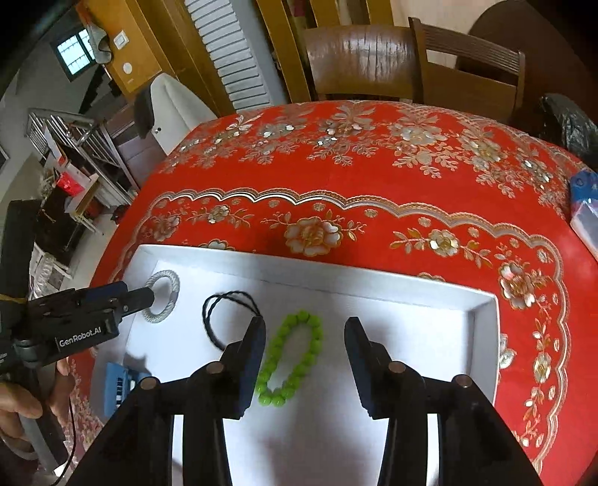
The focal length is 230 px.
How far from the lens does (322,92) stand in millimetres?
640

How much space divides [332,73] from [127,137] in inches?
31.40

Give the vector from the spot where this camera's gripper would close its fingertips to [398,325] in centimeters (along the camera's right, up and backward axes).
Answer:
(6.8, -0.7, -2.2)

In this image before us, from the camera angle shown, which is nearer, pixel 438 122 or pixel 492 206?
pixel 492 206

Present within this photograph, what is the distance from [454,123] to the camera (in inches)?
9.91

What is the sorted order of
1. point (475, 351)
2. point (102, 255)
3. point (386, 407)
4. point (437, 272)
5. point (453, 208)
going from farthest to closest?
point (102, 255) → point (453, 208) → point (437, 272) → point (475, 351) → point (386, 407)

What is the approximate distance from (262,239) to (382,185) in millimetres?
132

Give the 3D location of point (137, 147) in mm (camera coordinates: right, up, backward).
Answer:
(-636, 458, -637)

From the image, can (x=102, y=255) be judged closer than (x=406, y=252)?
No

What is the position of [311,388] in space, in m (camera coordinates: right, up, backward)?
(0.007, -0.085, -0.144)

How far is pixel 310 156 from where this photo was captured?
0.264m

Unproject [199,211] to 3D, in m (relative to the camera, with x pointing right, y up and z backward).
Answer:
(-0.129, 0.068, -0.265)

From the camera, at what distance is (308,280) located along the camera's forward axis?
6.71 inches

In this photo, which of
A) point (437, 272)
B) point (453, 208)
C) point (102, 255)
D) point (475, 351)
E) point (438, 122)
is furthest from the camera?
point (102, 255)

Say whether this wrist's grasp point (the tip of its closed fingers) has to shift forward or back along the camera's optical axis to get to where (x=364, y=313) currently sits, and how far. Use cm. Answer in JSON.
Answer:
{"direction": "forward", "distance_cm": 3.2}

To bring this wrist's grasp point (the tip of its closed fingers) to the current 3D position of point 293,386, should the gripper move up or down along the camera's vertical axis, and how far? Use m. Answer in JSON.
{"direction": "down", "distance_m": 0.047}

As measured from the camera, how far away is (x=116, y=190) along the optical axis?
1.552m

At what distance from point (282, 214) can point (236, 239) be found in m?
0.052

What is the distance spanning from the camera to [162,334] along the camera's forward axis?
19.1 cm

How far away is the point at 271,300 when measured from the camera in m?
0.183

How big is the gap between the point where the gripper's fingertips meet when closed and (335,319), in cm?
4.2

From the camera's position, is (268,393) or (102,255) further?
(102,255)

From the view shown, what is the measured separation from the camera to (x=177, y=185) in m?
0.313

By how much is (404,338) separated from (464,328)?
0.050 m

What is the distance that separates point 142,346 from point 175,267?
0.310 feet

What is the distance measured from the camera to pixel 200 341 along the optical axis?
0.178m

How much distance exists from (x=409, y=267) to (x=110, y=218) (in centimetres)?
281.7
